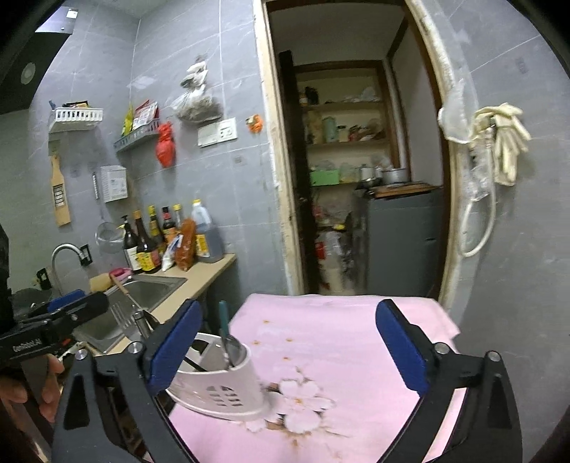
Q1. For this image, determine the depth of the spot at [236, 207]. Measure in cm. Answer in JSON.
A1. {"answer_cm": 83.3}

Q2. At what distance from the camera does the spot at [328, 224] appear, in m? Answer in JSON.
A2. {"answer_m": 2.015}

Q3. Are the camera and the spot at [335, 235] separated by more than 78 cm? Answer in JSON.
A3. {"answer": true}

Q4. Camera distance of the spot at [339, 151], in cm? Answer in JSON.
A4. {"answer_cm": 190.8}

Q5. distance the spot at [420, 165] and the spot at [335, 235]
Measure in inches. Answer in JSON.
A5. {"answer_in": 35.5}

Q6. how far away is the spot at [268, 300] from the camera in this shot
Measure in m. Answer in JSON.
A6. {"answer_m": 0.527}

